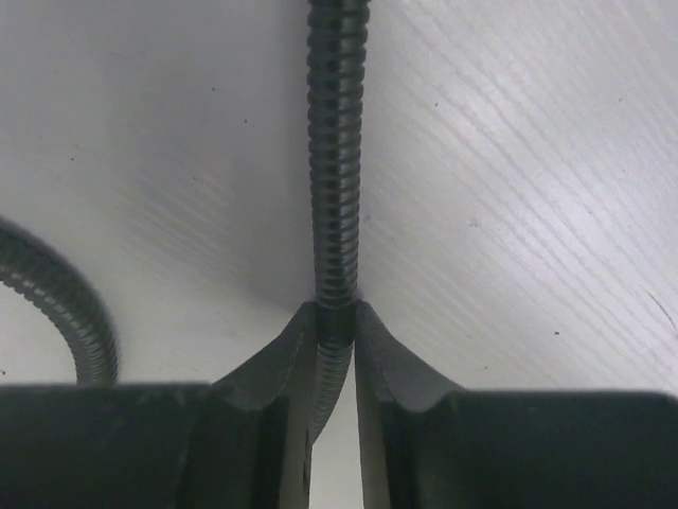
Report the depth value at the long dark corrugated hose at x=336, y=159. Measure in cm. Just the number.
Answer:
10.7
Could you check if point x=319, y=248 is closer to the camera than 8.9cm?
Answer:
No.
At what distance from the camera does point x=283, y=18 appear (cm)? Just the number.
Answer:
9.7
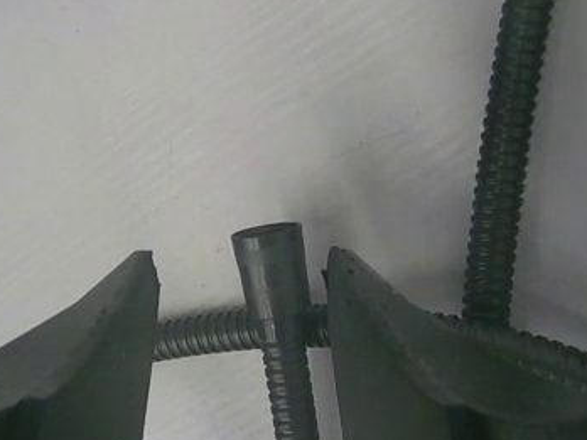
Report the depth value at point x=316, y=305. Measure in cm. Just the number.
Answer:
21.1
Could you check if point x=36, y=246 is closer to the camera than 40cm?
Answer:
Yes.
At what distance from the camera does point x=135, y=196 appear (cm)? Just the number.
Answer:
24.1
